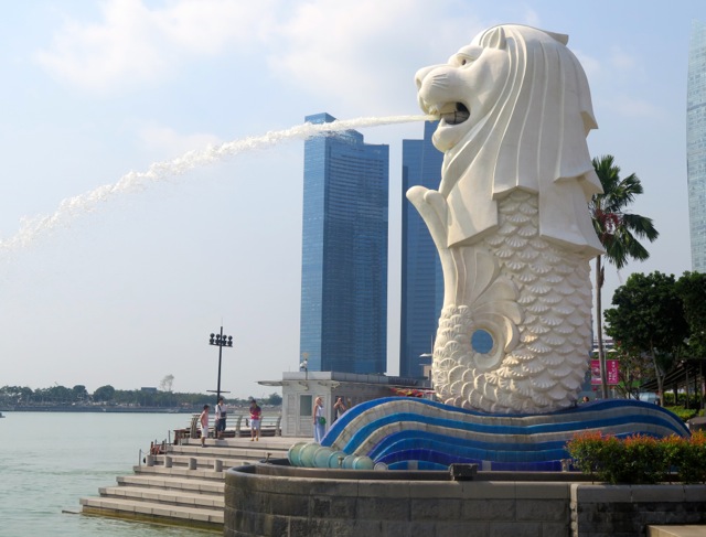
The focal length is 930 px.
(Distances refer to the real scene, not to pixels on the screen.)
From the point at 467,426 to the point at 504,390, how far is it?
112cm

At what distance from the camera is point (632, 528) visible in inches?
411

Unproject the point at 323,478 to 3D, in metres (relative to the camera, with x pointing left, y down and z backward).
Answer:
(0.36, 2.56, -11.30)

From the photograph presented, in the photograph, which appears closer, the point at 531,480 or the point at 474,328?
the point at 531,480

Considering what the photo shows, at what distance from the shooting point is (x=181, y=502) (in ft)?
60.6

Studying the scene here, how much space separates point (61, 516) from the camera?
19.7 m

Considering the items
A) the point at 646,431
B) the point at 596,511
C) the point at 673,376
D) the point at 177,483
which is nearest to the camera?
the point at 596,511

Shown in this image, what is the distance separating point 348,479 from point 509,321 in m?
4.53

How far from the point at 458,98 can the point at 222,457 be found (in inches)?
439

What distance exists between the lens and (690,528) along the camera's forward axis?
10094 millimetres

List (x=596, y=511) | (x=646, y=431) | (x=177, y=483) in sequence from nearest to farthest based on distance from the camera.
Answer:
(x=596, y=511) < (x=646, y=431) < (x=177, y=483)

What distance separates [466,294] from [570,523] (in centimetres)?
494

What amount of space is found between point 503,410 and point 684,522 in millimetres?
4038

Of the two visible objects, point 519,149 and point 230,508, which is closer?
point 230,508

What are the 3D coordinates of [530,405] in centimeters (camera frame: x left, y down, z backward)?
(-272, 210, -1421)

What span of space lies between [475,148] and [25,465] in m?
28.8

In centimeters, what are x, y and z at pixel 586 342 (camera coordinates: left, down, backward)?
(-370, 117, -1471)

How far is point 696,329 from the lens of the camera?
2931 cm

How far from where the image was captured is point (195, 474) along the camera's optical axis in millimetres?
20266

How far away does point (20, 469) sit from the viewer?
3528cm

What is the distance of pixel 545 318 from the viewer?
14.3 meters

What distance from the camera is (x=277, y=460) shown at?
553 inches

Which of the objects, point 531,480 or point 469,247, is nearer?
point 531,480
